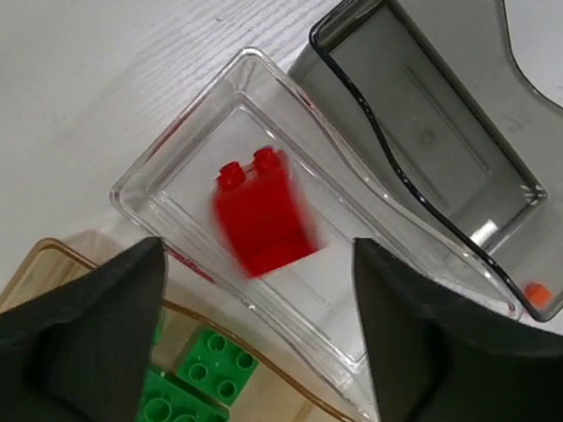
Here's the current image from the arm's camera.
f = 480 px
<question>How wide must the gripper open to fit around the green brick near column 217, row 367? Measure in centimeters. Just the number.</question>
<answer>3.1</answer>
